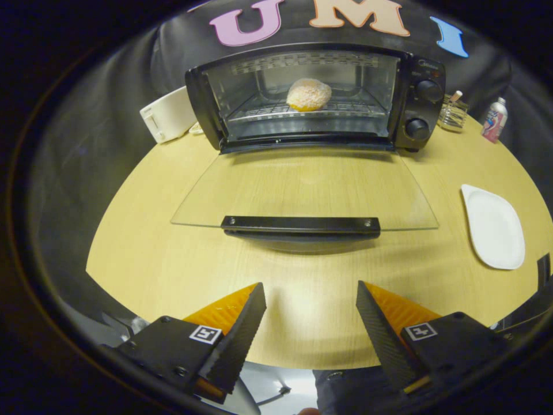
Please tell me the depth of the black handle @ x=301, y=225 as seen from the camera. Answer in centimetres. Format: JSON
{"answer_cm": 14.5}
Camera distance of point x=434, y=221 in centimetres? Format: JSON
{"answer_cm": 16.0}
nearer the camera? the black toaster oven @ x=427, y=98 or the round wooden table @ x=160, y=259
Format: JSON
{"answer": "black toaster oven"}
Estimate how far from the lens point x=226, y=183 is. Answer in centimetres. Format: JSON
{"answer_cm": 26.6}
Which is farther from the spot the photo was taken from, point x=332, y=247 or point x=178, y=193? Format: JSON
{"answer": "point x=178, y=193"}
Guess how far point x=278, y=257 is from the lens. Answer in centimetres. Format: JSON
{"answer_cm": 17.6}
